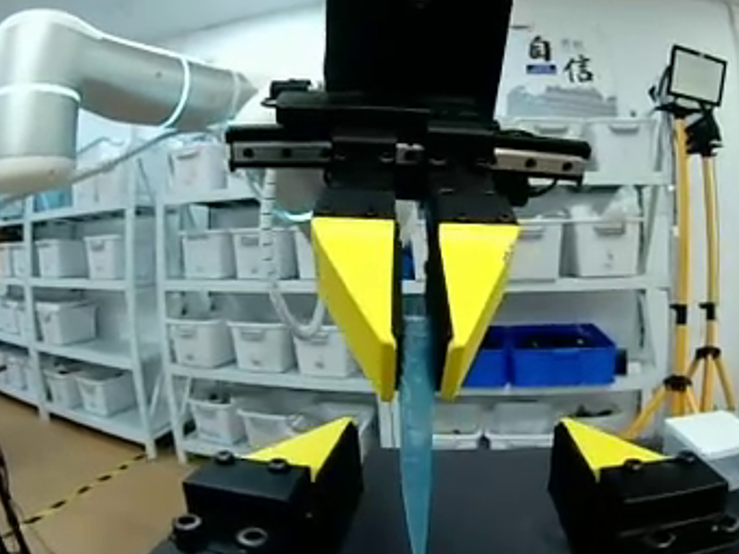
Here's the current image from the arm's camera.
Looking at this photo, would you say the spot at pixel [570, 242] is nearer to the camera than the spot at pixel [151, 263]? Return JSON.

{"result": true}

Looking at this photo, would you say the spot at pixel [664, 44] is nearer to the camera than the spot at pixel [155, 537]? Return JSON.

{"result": false}

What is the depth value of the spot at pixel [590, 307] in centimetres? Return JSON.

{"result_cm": 213}

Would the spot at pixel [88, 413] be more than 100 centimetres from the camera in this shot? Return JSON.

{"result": true}

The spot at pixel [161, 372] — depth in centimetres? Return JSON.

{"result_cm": 240}

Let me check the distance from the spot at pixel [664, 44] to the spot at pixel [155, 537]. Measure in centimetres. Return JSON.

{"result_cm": 346}

